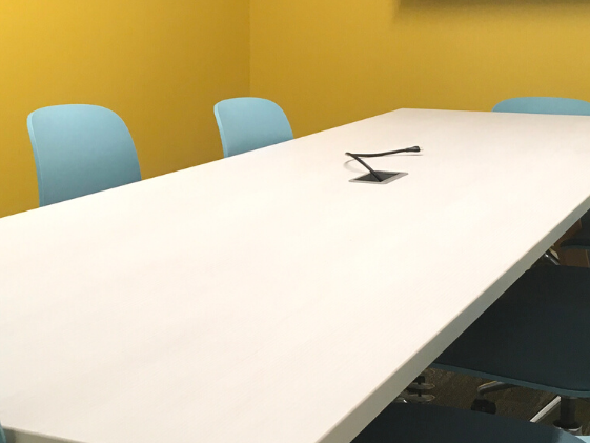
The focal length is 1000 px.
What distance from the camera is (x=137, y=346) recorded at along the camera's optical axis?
1.33 m

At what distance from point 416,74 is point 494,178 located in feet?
9.25

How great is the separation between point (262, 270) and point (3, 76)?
8.61 ft

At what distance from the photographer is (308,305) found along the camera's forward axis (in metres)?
1.51

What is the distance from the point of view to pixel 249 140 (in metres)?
3.69

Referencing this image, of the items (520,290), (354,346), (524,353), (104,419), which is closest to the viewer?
(104,419)

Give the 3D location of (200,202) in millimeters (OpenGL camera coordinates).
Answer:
(-218, 44, -2289)

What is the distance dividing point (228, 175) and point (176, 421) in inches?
63.2

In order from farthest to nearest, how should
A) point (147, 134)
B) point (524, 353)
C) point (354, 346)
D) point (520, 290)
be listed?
point (147, 134)
point (520, 290)
point (524, 353)
point (354, 346)

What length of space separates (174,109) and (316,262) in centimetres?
351

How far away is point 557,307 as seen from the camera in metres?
2.47

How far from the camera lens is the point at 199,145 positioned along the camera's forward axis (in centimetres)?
543

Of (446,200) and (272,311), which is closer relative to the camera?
(272,311)

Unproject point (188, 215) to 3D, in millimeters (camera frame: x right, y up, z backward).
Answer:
(-230, 14, -2152)

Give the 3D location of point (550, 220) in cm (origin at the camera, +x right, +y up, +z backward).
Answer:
(53, 0, -213)

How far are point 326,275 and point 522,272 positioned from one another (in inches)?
14.8

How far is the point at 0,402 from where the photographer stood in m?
1.14

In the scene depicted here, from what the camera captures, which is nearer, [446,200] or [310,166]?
[446,200]

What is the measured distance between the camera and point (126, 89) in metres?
4.76

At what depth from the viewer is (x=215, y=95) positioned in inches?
216

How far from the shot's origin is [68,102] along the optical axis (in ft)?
14.5

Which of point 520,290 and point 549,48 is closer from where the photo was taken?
point 520,290

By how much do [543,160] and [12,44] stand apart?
222cm
